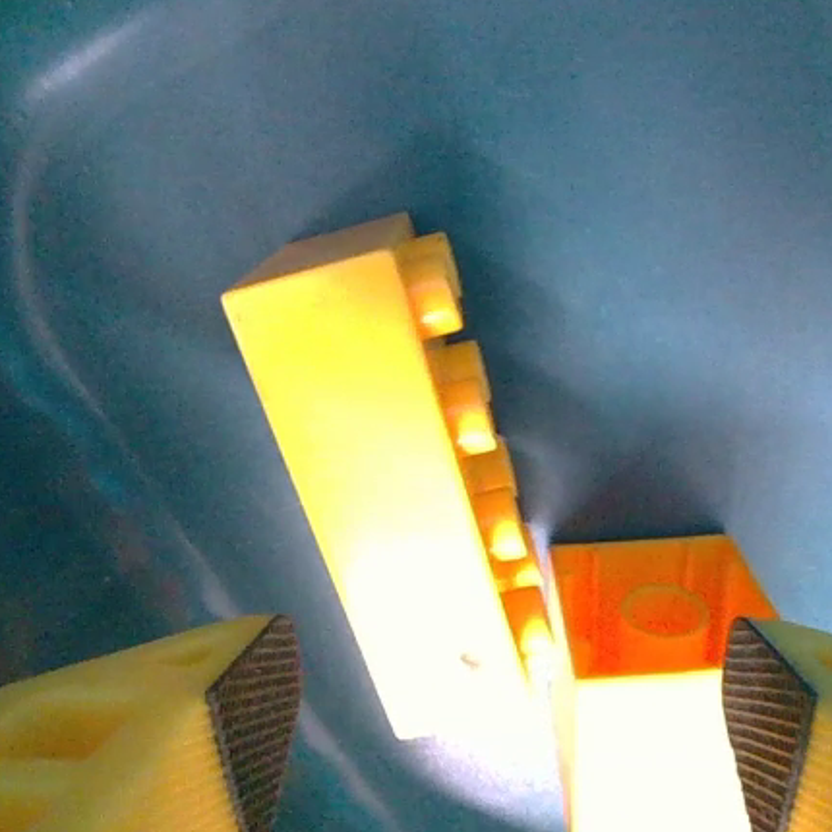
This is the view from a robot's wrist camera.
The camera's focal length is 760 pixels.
Question: Is the long yellow brick located at (366, 478)'s pixel column index in the image lower than the orange brick located at (656, 604)'s?
[1] yes
[2] no
Answer: 1

Question: To close the gap between the orange brick located at (656, 604) and the long yellow brick located at (366, 478) by moving only the long yellow brick located at (366, 478), which way should the arm slide it in the image, left or right?
[1] right
[2] left
Answer: 1

